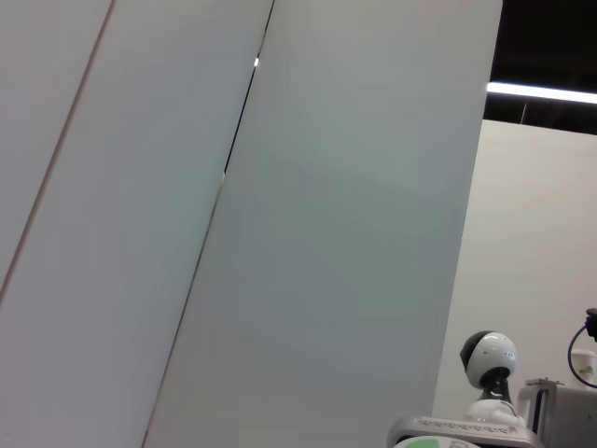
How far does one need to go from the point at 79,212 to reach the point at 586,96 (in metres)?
3.75

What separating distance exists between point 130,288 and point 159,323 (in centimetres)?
11.4

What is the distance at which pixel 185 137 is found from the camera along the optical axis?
75.9 centimetres

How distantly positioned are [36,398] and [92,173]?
0.746 feet

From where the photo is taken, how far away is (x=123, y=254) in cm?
66.2

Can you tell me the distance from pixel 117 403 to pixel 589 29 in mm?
3396

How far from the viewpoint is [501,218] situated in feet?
9.30

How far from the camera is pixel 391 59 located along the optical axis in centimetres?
94.9

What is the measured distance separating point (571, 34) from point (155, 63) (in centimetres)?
328.2

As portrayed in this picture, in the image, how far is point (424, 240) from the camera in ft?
2.83

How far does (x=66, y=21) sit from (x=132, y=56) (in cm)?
10.8

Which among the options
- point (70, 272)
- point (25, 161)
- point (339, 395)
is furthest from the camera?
point (339, 395)

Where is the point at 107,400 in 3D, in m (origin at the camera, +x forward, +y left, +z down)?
(0.696, 0.224, 0.212)

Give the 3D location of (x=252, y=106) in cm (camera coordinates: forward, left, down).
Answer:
(95.2, 6.7, -20.0)

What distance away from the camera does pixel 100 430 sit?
2.282 feet

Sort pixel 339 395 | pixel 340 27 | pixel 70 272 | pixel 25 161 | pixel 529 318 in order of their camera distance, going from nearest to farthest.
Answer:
pixel 25 161 → pixel 70 272 → pixel 339 395 → pixel 340 27 → pixel 529 318

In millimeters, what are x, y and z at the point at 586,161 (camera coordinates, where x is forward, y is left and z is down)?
(2894, -1480, -330)

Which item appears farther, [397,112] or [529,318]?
[529,318]

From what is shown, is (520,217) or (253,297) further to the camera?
(520,217)

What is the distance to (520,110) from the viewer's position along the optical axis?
3.69 meters

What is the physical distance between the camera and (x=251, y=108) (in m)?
0.95

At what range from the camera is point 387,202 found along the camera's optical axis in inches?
34.76

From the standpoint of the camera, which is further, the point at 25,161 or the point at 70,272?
the point at 70,272
